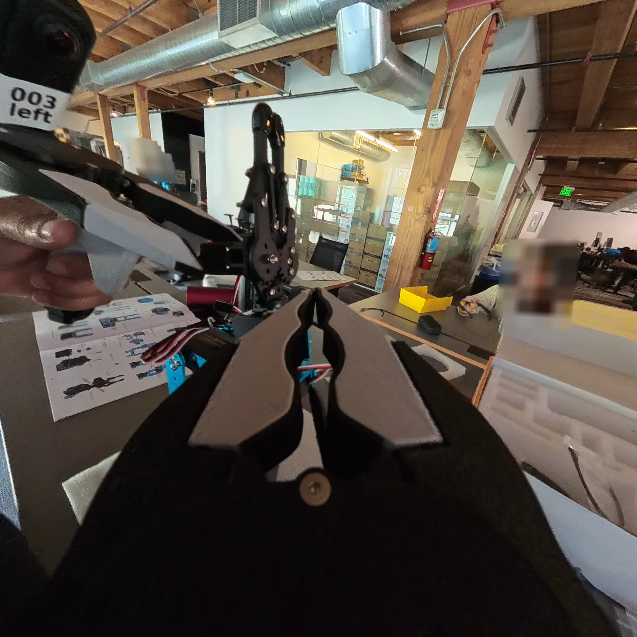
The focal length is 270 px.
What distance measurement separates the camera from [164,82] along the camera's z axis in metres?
4.69

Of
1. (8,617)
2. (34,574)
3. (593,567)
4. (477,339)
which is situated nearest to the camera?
(8,617)

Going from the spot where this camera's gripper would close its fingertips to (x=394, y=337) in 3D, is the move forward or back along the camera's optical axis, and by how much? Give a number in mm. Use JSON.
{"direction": "forward", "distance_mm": 593}

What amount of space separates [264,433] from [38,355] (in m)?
0.65

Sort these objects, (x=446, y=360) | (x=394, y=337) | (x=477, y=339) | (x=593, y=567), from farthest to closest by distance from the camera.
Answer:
(x=477, y=339) > (x=394, y=337) > (x=446, y=360) > (x=593, y=567)

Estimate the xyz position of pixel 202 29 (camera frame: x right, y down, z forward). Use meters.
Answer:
(-1.308, -3.268, 3.024)

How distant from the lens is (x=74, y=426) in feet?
1.20

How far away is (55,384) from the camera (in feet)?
1.40

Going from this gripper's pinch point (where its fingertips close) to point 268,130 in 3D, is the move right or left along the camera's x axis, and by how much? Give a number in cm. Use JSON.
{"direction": "left", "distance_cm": 2.8}

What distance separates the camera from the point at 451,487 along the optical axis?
55 millimetres

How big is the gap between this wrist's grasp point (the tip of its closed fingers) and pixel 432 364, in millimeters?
577

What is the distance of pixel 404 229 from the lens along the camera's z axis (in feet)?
8.64

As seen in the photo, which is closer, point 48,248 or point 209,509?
point 209,509

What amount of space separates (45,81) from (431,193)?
2.71 m

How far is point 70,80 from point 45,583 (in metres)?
0.39

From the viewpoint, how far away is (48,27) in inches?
5.81

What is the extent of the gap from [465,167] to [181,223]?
13.946 feet

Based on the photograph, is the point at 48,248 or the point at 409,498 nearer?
the point at 409,498

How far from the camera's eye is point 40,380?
43.2cm

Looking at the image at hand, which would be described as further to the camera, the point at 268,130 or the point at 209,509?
the point at 268,130

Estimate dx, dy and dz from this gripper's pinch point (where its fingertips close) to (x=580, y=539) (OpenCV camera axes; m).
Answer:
(0.270, 0.242, 0.123)

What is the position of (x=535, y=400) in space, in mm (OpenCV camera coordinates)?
(364, 138, 448)

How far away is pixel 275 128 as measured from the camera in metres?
0.16

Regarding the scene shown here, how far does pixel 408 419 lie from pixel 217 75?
6966mm

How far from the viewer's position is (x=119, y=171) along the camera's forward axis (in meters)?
0.20

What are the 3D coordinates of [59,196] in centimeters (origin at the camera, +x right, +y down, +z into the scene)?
(-13.3, -6.3, 13.7)

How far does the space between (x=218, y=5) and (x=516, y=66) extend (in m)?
3.11
